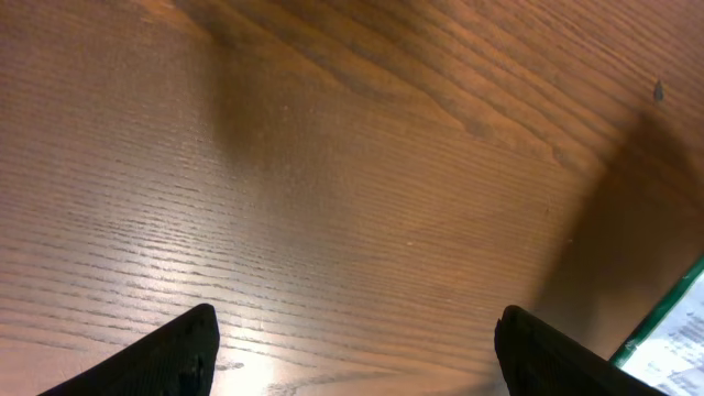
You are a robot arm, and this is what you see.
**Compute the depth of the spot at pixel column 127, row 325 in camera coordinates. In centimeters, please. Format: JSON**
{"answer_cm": 20.0}

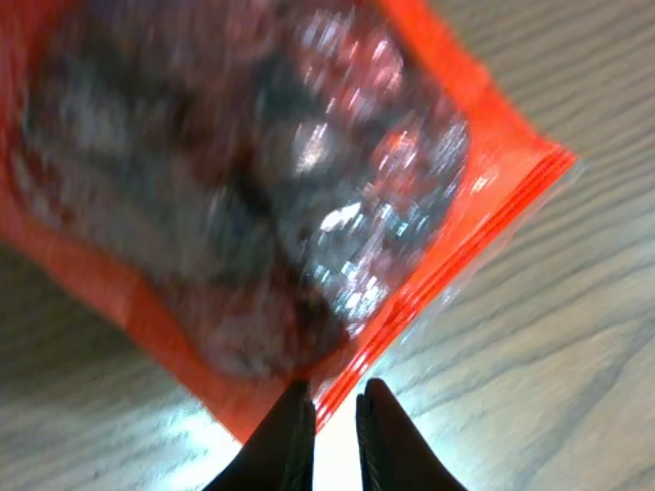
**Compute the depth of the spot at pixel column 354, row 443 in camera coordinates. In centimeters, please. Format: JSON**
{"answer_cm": 13.3}

